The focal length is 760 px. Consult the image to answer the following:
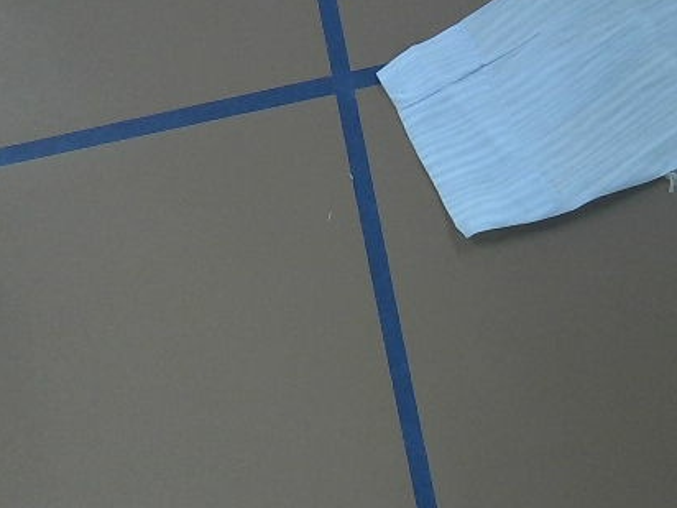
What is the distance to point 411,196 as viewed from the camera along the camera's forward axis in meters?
0.40

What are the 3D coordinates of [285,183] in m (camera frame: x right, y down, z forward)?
(-0.028, -0.037, 0.400)

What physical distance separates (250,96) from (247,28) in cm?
3.7

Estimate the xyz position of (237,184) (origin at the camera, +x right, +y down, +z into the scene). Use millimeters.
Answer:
(-53, -36, 401)

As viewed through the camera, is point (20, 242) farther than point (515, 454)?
Yes

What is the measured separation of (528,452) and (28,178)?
0.977 ft

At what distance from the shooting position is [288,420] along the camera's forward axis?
1.277 ft

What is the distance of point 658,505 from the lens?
0.37 meters

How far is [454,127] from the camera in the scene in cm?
39.6

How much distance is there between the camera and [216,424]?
0.39 meters

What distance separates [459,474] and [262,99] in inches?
8.57

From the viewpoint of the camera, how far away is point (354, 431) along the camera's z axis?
0.39 meters

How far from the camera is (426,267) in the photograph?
0.39 metres

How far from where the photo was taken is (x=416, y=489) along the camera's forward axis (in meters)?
0.38

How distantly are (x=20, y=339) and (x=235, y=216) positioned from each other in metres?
0.13

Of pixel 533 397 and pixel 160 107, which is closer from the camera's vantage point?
pixel 533 397

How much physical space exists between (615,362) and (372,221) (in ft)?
0.46

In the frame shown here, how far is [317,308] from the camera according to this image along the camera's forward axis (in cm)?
39.3

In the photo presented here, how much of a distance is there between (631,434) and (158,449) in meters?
0.24

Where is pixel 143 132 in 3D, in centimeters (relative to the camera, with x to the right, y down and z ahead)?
(-10.4, -6.5, 40.6)
